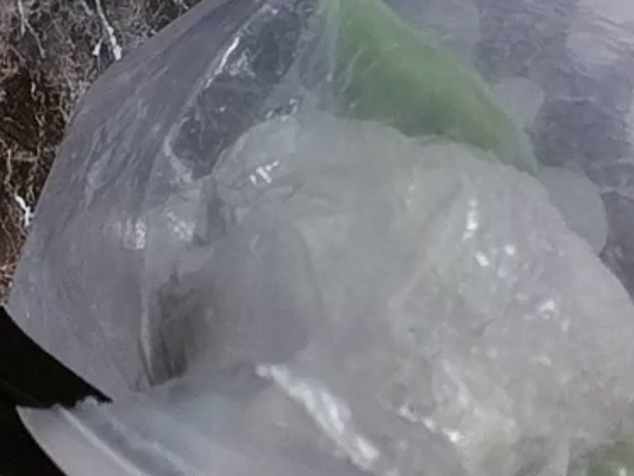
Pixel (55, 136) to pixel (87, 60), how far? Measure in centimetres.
5.5 centimetres
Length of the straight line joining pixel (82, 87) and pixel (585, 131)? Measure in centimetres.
30.7 centimetres
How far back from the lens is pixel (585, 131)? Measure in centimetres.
25.4 centimetres
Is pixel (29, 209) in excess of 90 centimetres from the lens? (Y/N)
N
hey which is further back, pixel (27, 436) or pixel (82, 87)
pixel (82, 87)
